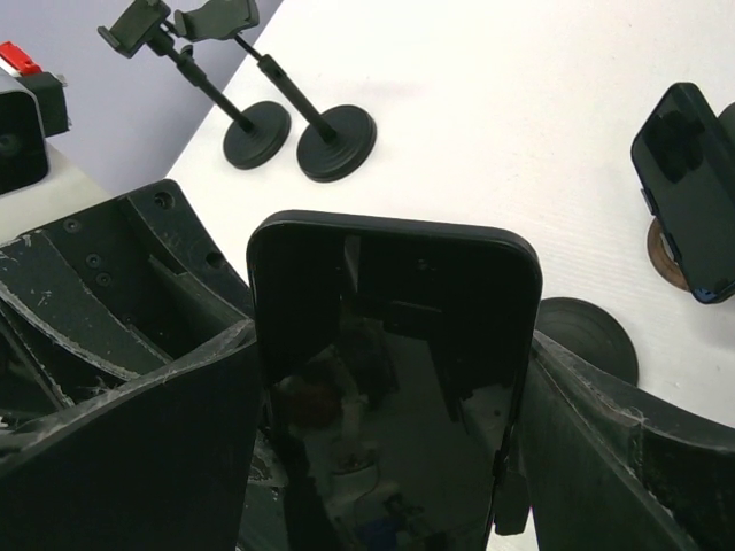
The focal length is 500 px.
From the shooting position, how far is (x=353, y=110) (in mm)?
640

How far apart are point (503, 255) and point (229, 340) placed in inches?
2.74

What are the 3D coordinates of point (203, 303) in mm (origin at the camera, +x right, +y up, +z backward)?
(-62, -11, -191)

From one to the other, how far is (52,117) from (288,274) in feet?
0.45

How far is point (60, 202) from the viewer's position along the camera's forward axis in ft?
0.65

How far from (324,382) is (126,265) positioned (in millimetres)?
105

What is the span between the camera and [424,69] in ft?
2.08

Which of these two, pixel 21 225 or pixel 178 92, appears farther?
pixel 178 92

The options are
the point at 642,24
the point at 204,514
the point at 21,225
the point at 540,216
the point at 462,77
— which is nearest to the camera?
the point at 204,514

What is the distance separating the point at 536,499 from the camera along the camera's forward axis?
0.12m

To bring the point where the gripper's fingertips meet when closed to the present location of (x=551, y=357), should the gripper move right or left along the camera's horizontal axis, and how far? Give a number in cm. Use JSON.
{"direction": "right", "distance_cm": 3.6}

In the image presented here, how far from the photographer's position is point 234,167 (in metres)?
0.73

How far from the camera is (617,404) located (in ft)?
0.27

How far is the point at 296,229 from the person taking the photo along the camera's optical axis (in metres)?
0.12

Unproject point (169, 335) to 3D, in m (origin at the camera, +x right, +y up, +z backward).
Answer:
(-0.075, -0.023, -0.192)

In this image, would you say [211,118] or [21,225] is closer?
[21,225]

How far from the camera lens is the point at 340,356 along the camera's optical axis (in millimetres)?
127

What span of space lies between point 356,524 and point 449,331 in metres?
0.07

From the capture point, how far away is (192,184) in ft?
2.52

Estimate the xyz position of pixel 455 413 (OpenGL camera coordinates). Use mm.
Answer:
(23, -36, -127)

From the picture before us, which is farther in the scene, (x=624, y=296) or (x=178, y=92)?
(x=178, y=92)

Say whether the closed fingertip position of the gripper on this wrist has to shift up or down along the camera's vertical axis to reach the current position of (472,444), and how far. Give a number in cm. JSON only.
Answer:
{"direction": "down", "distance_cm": 2.7}

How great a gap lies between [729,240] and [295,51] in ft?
2.25

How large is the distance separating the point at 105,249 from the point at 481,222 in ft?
1.25

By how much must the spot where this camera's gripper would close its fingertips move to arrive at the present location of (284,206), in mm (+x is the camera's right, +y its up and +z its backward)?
(-114, 108, -502)

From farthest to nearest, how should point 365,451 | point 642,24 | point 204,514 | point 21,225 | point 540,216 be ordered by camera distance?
point 642,24
point 540,216
point 21,225
point 365,451
point 204,514

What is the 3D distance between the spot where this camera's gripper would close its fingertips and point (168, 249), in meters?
0.10
